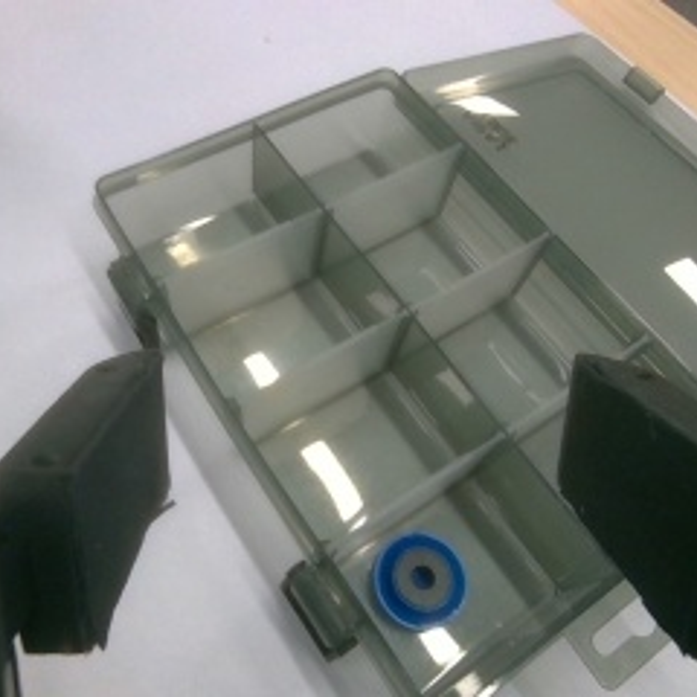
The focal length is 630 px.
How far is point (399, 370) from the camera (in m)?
0.226
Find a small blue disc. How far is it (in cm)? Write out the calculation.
Position in the image: (416, 570)
Edge pixels: (386, 548), (454, 616)
Apparent size = sqrt((454 - 386)**2 + (616 - 548)**2) = 96 px
Physical size ~ 2.8 cm
Depth = focal length * physical size / apparent size = 630 * 2.8 / 96 = 18.4 cm
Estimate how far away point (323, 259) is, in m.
0.239
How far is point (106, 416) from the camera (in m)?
0.078
